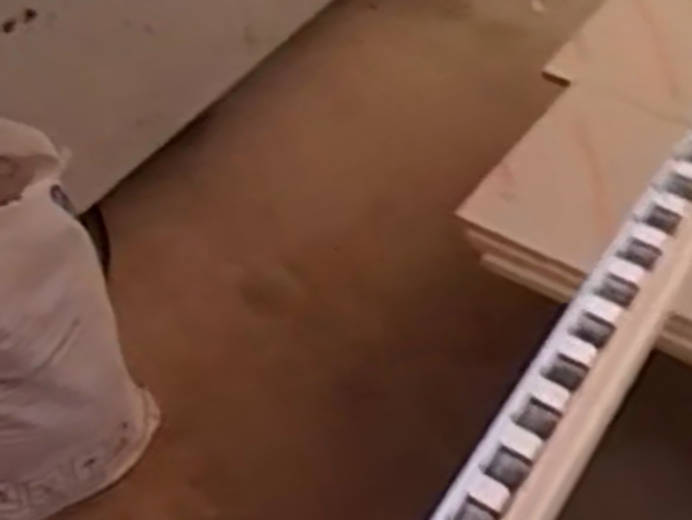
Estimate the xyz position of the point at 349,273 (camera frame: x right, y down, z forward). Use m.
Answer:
(0.006, 0.024, 2.066)

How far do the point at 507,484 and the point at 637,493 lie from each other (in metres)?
0.811

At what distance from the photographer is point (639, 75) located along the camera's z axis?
201.6 cm

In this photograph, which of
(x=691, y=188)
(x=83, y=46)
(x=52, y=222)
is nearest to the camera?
(x=691, y=188)

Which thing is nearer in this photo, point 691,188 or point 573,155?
point 691,188

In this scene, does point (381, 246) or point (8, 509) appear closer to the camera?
point (8, 509)

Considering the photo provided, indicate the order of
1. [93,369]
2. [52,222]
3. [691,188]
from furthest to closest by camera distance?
1. [93,369]
2. [52,222]
3. [691,188]

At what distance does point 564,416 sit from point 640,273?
0.549ft

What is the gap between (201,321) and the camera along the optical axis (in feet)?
6.756

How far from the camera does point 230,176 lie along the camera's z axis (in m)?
2.265

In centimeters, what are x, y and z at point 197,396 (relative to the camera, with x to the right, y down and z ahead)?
(-25.4, 23.5, 196.0)

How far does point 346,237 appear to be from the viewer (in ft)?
6.979

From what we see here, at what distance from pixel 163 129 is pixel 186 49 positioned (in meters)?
0.145

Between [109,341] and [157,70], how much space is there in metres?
0.553

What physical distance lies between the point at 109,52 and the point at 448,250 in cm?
67.9

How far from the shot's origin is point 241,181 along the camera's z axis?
2254 millimetres

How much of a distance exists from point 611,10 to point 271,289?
0.798 metres

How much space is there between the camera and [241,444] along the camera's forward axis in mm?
1873

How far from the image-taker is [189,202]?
2.237 m

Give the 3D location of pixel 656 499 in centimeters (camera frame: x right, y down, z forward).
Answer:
(40.6, 31.2, 149.6)

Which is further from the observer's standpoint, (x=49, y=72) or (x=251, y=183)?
(x=251, y=183)

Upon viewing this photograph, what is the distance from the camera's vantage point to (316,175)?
2251mm

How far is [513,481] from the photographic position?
2.498 feet
